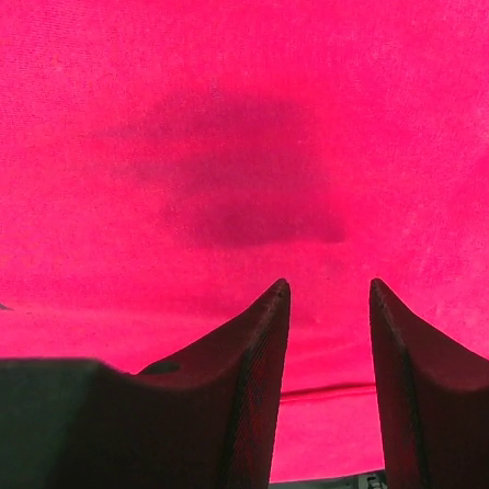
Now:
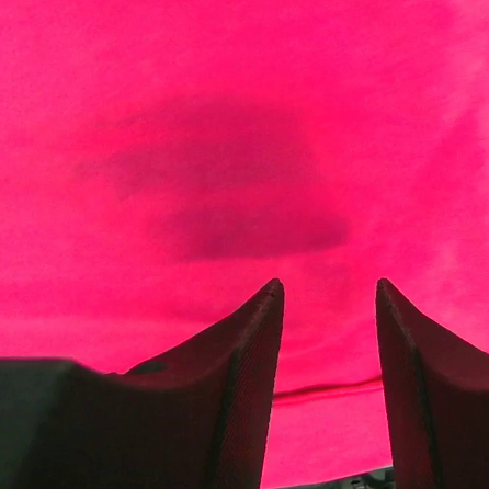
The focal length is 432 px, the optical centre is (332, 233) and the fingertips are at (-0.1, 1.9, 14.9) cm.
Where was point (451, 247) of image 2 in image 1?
[482, 256]
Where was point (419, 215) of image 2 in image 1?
[454, 225]
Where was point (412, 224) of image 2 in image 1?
[447, 233]
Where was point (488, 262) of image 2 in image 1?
out of view
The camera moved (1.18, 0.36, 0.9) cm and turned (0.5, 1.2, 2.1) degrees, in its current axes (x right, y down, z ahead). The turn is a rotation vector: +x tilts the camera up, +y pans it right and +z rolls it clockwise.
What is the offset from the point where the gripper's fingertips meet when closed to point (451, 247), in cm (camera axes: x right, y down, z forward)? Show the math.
In image 1: (482, 256)
Lens distortion: small
With the camera's turn undone = (482, 256) rotated by (-0.5, -1.2, -2.1) degrees = (473, 254)
Disparity in x = 473 - 451 = 22 px
Pixels from centre = 473 - 332 = 141 px
Depth = (focal length * move right - pixels from centre * move ahead) / disparity = (432 * 1.18 - 141 * 0.9) / 22 = (509.76 - 126.9) / 22 = 382.86 / 22 = 17.4 cm
Right of the camera = (x - centre x) * depth / focal length = (451 - 332) * 17.4 / 432 = 4.8 cm
Down from the camera = (y - centre y) * depth / focal length = (247 - 233) * 17.4 / 432 = 0.6 cm
Offset = (right, down, depth) - fingertips = (4.8, 0.6, 17.4) - (-0.1, 1.9, 14.9) = (4.9, -1.3, 2.5) cm
Would closing now pinch that exact spot? no
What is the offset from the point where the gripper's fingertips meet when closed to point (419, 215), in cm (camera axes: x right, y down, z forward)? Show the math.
In image 1: (454, 225)
Lens distortion: small
With the camera's turn undone = (454, 225) rotated by (-0.5, -1.2, -2.1) degrees = (444, 225)
Disparity in x = 444 - 419 = 25 px
Pixels from centre = 444 - 332 = 112 px
Depth = (focal length * move right - pixels from centre * move ahead) / disparity = (432 * 1.18 - 112 * 0.9) / 25 = (509.76 - 100.8) / 25 = 408.96 / 25 = 16.4 cm
Right of the camera = (x - centre x) * depth / focal length = (419 - 332) * 16.4 / 432 = 3.3 cm
Down from the camera = (y - centre y) * depth / focal length = (215 - 233) * 16.4 / 432 = -0.7 cm
Offset = (right, down, depth) - fingertips = (3.3, -0.7, 16.4) - (-0.1, 1.9, 14.9) = (3.4, -2.6, 1.5) cm
Would closing now pinch that exact spot? no
